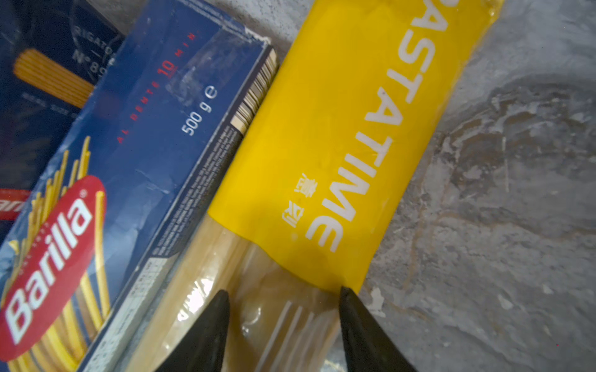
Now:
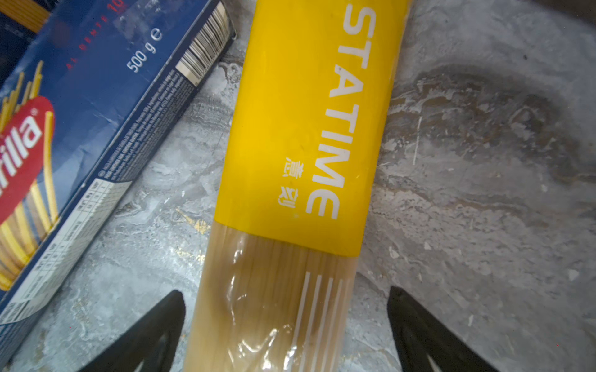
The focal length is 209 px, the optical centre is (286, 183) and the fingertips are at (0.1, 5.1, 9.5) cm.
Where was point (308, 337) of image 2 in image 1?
out of view
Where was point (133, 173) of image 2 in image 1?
[182, 243]
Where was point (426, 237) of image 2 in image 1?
[544, 278]
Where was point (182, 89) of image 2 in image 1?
[234, 143]
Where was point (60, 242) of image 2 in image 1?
[110, 338]
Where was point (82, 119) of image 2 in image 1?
[135, 194]
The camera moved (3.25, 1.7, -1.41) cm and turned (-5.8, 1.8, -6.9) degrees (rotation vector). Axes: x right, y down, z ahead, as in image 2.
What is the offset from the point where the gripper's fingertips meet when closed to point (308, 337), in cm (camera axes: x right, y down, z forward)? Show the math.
Match in image 1: out of view, so can't triangulate
Estimated depth ~ 9.7 cm
Right of the camera ~ 1.1 cm
Down from the camera ~ 6.7 cm
From the fingertips = (right, down, depth) - fingertips = (1.1, 6.7, 9.7) - (0.1, 5.1, 9.5) = (1.0, 1.6, 0.2) cm
Is that point where the fingertips would close? maybe
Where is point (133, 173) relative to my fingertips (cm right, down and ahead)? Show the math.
Match in image 1: (182, 243)
Lens distortion: small
Without the rotation = (182, 243) rotated by (5.8, -1.8, 6.9) degrees = (171, 208)
Parallax in x = 171 - 133 = 38 px
Pixels from centre = 171 - 286 = -115 px
Depth = (focal length * move right - pixels from centre * move ahead) / parallax = (209 * 3.25 - (-115) * (-1.41)) / 38 = (679.25 - 162.15) / 38 = 517.1 / 38 = 13.6 cm
Right of the camera = (x - centre x) * depth / focal length = (133 - 286) * 13.6 / 209 = -10.0 cm
Down from the camera = (y - centre y) * depth / focal length = (173 - 183) * 13.6 / 209 = -0.7 cm
From the fingertips = (right, down, depth) - fingertips = (-10.0, -0.7, 13.6) - (0.1, 5.1, 9.5) = (-10.1, -5.8, 4.1) cm
Is that point where the fingertips would close? no
